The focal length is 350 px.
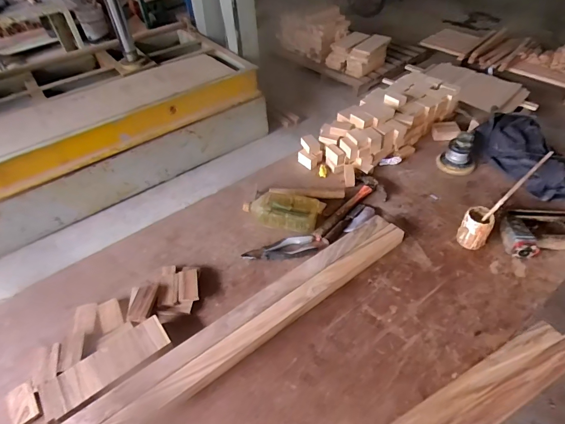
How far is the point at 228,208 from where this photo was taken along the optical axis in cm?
106.6

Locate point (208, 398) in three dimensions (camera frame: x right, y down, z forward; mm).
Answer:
(-144, 362, 679)

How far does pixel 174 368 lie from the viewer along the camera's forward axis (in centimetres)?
69.8

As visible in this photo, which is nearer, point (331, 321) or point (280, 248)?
point (331, 321)

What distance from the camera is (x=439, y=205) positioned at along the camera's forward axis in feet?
3.350

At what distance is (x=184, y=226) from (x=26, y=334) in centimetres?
44.3

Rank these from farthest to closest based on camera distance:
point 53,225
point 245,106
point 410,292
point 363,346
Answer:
point 245,106
point 53,225
point 410,292
point 363,346

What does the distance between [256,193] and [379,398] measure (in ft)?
2.133

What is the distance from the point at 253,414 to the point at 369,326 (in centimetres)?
30.1

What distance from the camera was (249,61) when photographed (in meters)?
2.452

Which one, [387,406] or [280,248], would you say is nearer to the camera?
[387,406]

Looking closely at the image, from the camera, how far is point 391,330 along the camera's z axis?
2.512ft

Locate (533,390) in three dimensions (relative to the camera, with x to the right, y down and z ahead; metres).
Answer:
(0.449, 0.319, 0.628)

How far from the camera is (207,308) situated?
32.40 inches

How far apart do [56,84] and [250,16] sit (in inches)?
49.82

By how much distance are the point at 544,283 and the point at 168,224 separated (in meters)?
0.985

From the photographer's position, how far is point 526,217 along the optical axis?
914mm

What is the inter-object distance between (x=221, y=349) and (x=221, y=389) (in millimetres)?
74

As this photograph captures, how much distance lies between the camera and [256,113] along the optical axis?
8.100 feet

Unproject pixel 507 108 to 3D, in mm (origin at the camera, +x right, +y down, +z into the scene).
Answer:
(1556, -719, 2424)

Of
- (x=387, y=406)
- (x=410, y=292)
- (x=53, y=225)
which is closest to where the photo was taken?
(x=387, y=406)

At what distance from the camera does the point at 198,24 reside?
250.4 cm

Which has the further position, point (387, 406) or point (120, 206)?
point (120, 206)
